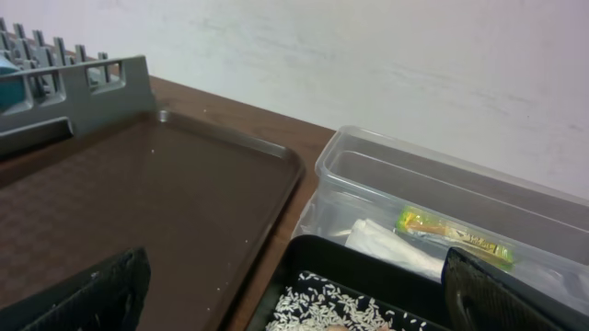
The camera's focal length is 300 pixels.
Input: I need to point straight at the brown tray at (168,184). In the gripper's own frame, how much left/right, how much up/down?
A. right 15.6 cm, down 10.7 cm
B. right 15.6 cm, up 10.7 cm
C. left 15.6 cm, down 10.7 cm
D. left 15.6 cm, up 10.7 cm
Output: C.
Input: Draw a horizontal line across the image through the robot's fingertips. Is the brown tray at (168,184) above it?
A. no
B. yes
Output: B.
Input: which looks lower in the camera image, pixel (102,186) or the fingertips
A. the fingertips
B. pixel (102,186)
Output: A.
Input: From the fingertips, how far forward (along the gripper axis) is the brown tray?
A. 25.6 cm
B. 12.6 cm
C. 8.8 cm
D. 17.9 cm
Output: A.
